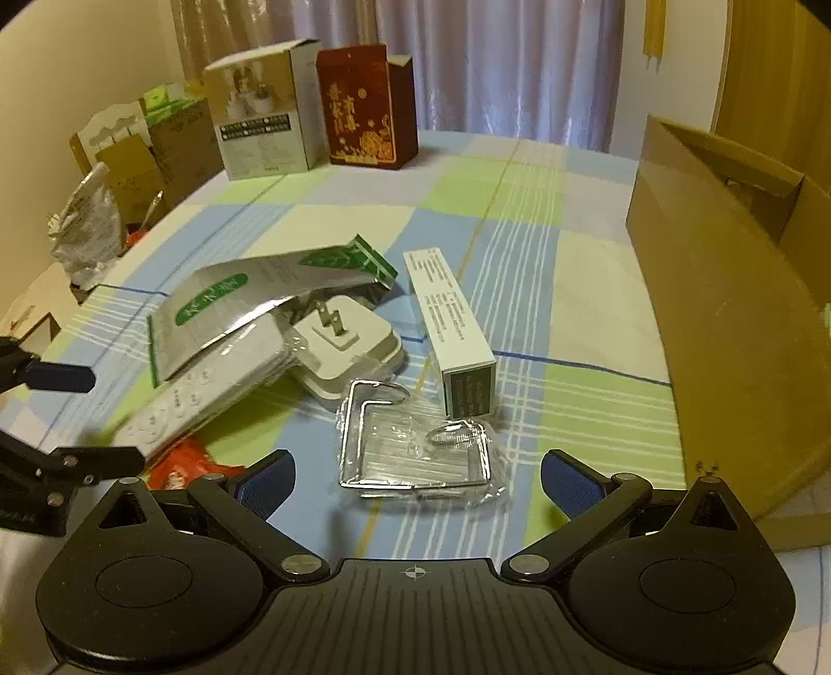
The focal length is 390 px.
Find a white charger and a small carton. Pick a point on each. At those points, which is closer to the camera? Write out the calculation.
White charger: pixel (347, 338), depth ≈ 22.3 cm
Small carton: pixel (460, 352), depth ≈ 18.1 cm
Depths: 18.1 < 22.3
Answer: small carton
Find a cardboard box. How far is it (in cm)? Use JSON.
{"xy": [264, 92], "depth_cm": 37.8}
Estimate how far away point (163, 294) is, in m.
0.32
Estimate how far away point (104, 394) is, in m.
0.24
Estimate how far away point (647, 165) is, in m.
0.27
